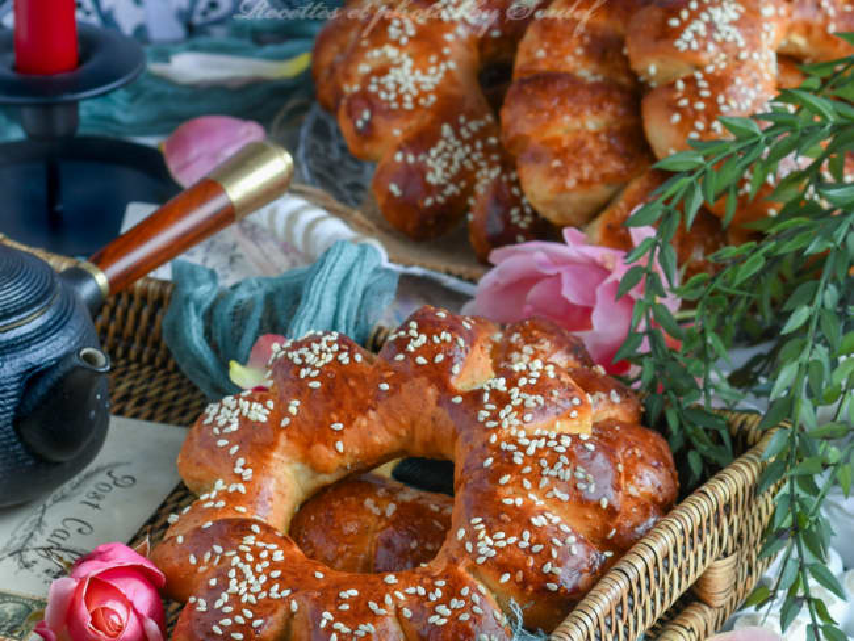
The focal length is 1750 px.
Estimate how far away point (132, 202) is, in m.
0.866
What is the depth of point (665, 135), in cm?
77.1
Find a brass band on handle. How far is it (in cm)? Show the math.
Pixel: (255, 176)
Endpoints: (227, 195), (289, 154)
Apparent size = √((289 - 227)² + (195 - 154)²) = 74 px
Real size ≈ 3.0 cm
Distance = focal length · real size / apparent size = 1750 · 3.0 / 74 = 70.9 cm
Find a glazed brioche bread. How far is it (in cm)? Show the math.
Pixel: (430, 406)
Endpoints: (154, 552), (662, 442)
Apparent size = √((662 - 154)² + (552 - 442)²) = 520 px
Real size ≈ 17.7 cm
Distance = focal length · real size / apparent size = 1750 · 17.7 / 520 = 59.6 cm
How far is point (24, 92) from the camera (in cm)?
76.9
